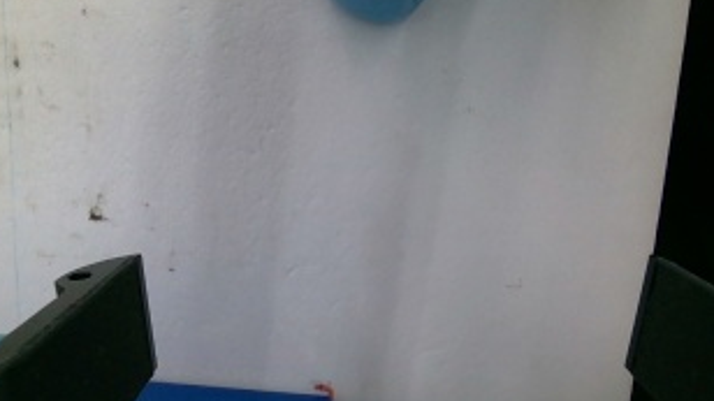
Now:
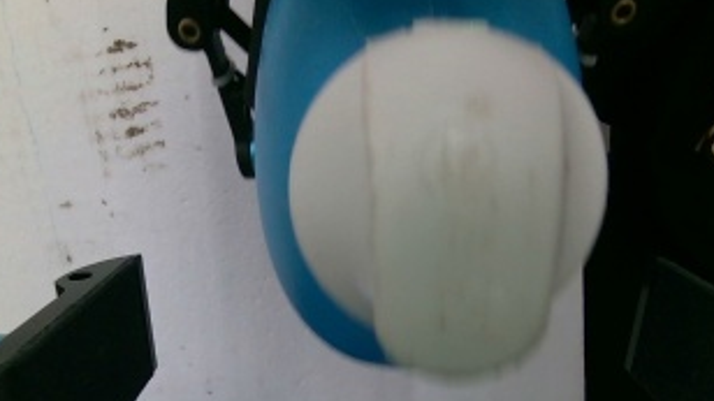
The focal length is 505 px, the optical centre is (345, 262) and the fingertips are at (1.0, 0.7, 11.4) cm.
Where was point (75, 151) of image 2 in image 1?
out of view
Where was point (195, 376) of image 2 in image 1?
[157, 245]
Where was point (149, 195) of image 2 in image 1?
out of view
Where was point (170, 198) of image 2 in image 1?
[165, 1]
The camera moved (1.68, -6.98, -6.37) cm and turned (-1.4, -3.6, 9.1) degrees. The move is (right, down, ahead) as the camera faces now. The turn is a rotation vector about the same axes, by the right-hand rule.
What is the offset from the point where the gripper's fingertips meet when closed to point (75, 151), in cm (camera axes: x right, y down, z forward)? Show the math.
Same point in image 1: out of view, so can't triangulate
Depth by eye ≈ 28.3 cm
Right of the camera ≈ -15.3 cm
Down from the camera ≈ -6.2 cm
Offset = (right, down, depth) - fingertips = (-15.3, -6.2, 28.3) - (1.0, 0.7, 11.4) = (-16.3, -6.9, 16.9) cm
Between the fingers? no
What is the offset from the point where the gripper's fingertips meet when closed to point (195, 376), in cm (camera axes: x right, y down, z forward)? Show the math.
Same point in image 1: (157, 245)
Lens distortion: small
Corrected for the turn = (157, 245) rotated by (1.4, 3.6, -9.1) degrees = (191, 260)
Shift in y = 260 - 376 = -116 px
Pixels from centre = 260 - 262 = -2 px
Depth = (focal length × move down - pixels from centre × move ahead) / shift = (505 × (-6.98) - (-2) × (-6.37)) / (-116) = (-3524.9 - 12.74) / (-116) = -3537.64 / (-116) = 30.5 cm
Right of the camera = (x - centre x) × depth / focal length = (195 - 345) × 30.5 / 505 = -9.1 cm
Down from the camera = (y - centre y) × depth / focal length = (376 - 262) × 30.5 / 505 = 6.9 cm
Offset = (right, down, depth) - fingertips = (-9.1, 6.9, 30.5) - (1.0, 0.7, 11.4) = (-10.1, 6.2, 19.1) cm
Between the fingers? no
